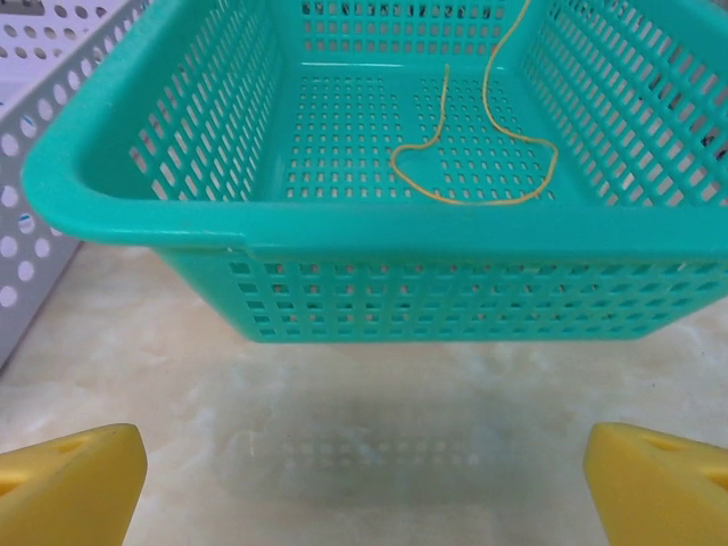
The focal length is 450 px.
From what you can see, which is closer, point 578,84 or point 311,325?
point 311,325

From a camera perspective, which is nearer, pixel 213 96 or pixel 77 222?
pixel 77 222

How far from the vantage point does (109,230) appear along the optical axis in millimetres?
101

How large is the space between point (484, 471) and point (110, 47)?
0.284 meters

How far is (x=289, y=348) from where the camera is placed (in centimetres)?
20.3

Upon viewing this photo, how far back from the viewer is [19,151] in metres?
0.185

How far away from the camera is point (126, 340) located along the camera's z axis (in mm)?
203

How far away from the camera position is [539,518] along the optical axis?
0.524ft

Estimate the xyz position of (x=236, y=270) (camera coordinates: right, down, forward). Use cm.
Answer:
(-3.8, -0.2, 13.4)

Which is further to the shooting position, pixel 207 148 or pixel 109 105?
pixel 207 148

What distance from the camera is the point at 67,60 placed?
0.684 feet

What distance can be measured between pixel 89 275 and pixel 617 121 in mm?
303

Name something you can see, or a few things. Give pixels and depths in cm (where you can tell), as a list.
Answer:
- yellowish cable (438, 198)
- teal basket (375, 283): 14.1 cm

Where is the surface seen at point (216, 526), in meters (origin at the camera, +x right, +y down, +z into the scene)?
(-0.051, 0.087, 0.155)

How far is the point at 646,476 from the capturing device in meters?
0.076

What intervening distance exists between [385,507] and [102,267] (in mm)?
183

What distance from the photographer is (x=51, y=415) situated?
0.178 m

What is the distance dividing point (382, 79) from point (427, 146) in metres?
0.091
